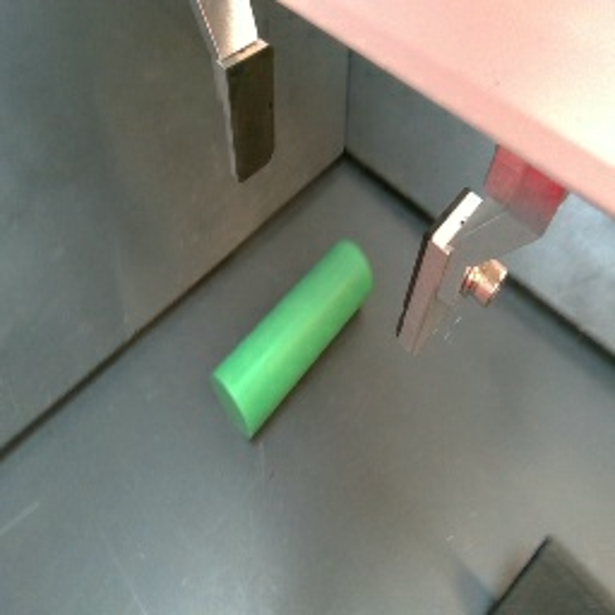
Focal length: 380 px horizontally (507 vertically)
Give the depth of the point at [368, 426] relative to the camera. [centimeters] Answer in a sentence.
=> The point at [368, 426] sits about 20.8 centimeters away.
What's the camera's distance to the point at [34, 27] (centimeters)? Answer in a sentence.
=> Its depth is about 18.9 centimeters.
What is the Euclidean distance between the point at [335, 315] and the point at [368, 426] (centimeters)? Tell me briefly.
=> ~4.9 centimeters
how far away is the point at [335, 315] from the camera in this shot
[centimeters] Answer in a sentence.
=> The depth is 21.2 centimeters.
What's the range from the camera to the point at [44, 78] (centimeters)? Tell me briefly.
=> Looks like 19.2 centimeters.
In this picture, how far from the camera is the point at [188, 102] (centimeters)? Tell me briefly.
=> Around 23.2 centimeters.
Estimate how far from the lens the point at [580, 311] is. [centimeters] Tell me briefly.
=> About 22.9 centimeters.
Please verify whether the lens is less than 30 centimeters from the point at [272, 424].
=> Yep
